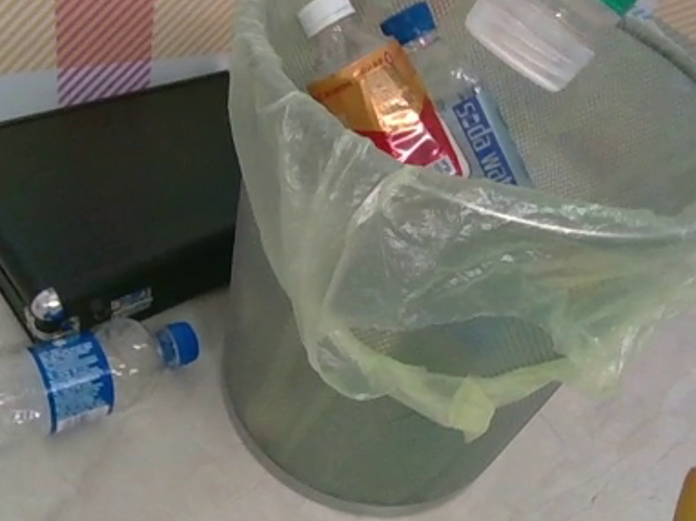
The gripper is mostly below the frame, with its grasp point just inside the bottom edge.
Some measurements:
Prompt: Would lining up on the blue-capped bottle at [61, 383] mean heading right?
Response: No.

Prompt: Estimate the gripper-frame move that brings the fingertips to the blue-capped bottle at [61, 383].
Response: Left 15.0 cm, then down 19.6 cm, then forward 28.3 cm.

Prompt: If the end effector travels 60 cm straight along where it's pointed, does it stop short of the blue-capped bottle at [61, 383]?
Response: No.

